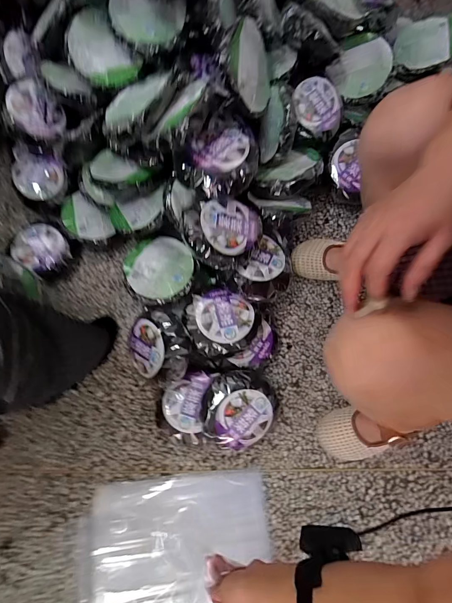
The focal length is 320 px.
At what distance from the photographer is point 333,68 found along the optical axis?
2.557 ft

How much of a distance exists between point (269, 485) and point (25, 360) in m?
0.534

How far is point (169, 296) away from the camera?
2.211ft

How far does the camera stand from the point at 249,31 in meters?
0.621

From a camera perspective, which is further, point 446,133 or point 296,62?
point 296,62

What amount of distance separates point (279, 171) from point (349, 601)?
71.6 centimetres

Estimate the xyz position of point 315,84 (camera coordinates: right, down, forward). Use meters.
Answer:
(0.205, -0.499, 0.750)

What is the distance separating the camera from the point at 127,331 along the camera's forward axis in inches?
29.81

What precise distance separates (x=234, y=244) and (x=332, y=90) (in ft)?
1.492

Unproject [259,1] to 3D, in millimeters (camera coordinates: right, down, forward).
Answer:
(67, -591, 643)

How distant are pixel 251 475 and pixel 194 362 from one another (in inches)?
10.44

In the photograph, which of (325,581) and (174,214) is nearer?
(325,581)

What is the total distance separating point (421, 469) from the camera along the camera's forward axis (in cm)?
67.7

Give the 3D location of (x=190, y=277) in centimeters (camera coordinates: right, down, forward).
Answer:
(-7.7, -5.0, 68.6)

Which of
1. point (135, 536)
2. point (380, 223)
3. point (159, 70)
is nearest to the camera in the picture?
point (380, 223)

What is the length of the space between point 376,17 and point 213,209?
675mm

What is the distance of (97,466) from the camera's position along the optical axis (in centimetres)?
68.0

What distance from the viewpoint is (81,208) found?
2.527ft

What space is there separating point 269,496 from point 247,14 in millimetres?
947

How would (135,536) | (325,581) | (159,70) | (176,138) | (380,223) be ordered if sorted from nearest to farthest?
(380,223) < (325,581) < (176,138) < (135,536) < (159,70)

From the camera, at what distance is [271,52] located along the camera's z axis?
0.708 m

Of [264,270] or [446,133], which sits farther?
[264,270]

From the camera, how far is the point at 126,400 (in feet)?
2.352
